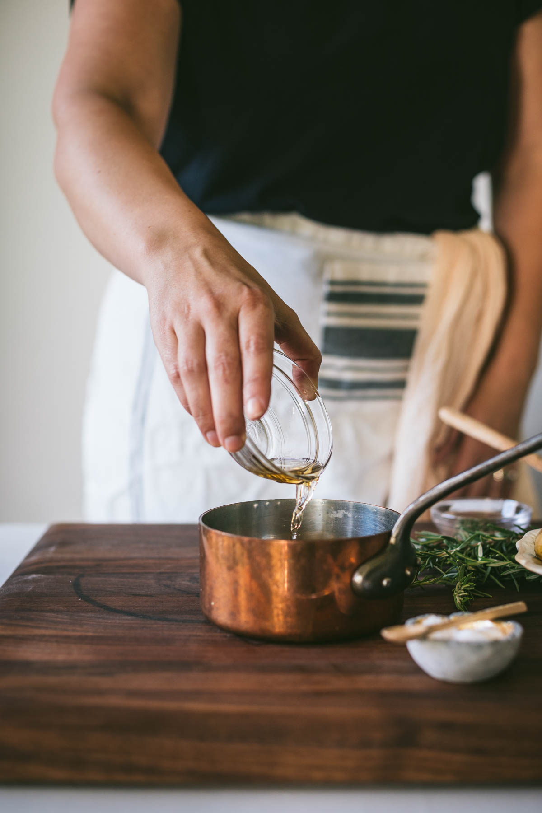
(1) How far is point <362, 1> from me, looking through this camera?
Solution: ~115.2 cm
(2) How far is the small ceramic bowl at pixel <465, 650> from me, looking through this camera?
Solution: ~63.5 cm
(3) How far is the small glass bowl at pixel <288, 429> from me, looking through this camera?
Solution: ~80.6 cm
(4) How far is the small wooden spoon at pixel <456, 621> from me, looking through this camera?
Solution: ~66.5 cm
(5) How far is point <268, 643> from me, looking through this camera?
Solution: ~70.6 cm
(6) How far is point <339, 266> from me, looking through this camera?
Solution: ~115.5 cm
